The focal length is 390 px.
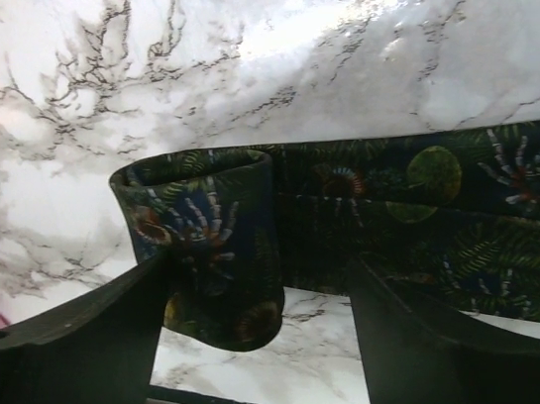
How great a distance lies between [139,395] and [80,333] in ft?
0.166

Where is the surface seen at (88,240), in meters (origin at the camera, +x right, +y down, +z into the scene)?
(-0.112, 0.024, 0.239)

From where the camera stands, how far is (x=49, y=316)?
0.293 feet

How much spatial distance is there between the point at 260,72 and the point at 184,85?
37 millimetres

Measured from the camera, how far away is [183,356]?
244 millimetres

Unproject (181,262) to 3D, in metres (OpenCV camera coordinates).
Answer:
(-0.031, 0.021, 0.134)

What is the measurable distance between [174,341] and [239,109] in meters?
0.157

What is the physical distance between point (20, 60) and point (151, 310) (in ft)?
0.525

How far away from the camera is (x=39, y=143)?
0.224m

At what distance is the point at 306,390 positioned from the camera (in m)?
0.209

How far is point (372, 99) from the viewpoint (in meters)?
0.139

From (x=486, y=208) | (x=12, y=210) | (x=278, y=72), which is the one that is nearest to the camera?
(x=486, y=208)

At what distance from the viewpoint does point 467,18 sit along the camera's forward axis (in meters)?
0.118

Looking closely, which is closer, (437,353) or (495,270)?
(437,353)

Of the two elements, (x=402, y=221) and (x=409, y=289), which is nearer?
(x=409, y=289)

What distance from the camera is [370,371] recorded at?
0.128 meters

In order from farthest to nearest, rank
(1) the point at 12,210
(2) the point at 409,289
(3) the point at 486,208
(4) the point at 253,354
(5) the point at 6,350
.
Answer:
1. (1) the point at 12,210
2. (4) the point at 253,354
3. (3) the point at 486,208
4. (2) the point at 409,289
5. (5) the point at 6,350

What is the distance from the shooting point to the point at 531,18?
0.112 metres

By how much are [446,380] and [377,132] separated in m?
0.093

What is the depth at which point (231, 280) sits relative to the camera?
0.132 m

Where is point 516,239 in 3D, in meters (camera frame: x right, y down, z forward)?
(0.081, 0.012, 0.126)

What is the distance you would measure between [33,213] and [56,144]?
0.212 feet

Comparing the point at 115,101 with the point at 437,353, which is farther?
the point at 115,101
